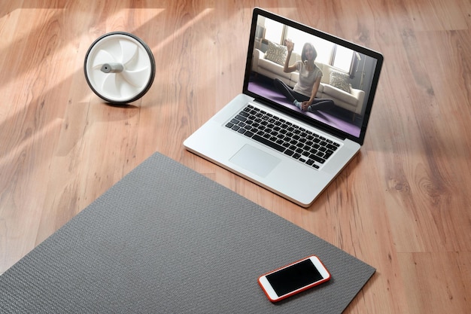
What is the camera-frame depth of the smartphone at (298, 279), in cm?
133.6
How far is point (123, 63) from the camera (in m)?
1.716
